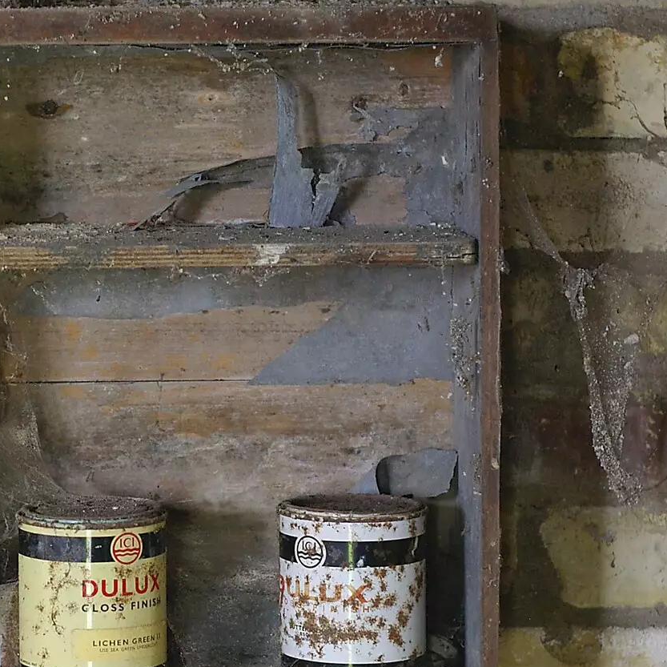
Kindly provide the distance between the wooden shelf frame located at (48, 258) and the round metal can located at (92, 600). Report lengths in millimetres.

204 millimetres.

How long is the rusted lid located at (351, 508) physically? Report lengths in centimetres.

9.2 centimetres.

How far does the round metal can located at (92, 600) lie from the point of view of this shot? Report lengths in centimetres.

96.8 centimetres.

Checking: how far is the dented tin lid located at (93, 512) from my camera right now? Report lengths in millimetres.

1007 millimetres.

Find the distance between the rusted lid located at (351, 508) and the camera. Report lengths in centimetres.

102.5 centimetres.

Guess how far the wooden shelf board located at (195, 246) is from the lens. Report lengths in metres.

0.973 metres.

